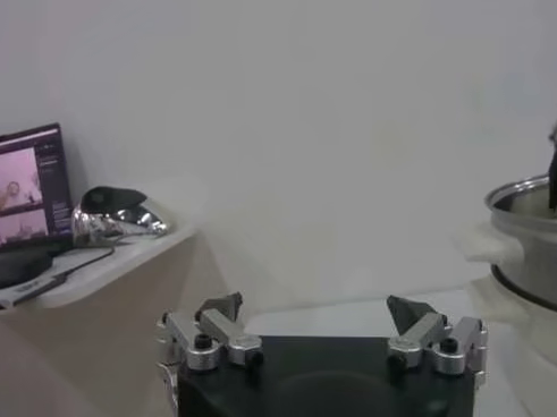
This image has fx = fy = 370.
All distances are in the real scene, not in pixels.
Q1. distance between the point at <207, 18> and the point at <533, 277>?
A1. about 680 mm

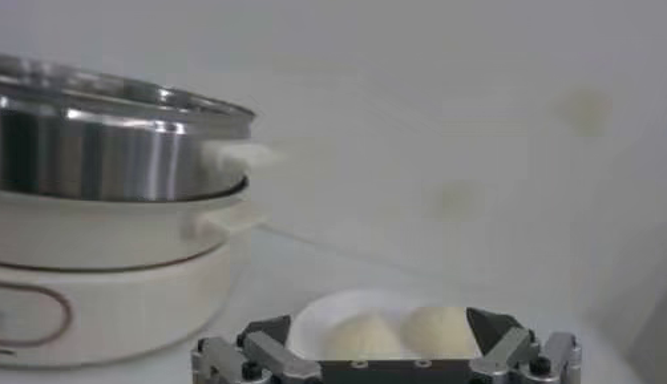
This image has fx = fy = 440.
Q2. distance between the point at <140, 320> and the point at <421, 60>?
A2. about 550 mm

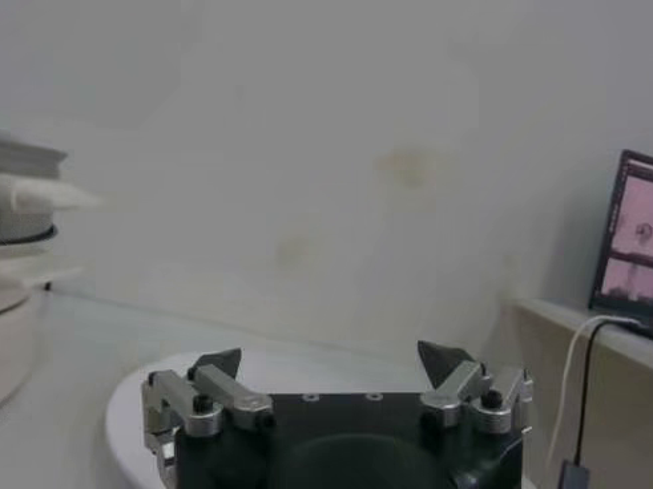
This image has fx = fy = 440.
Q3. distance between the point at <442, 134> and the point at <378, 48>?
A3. about 176 mm

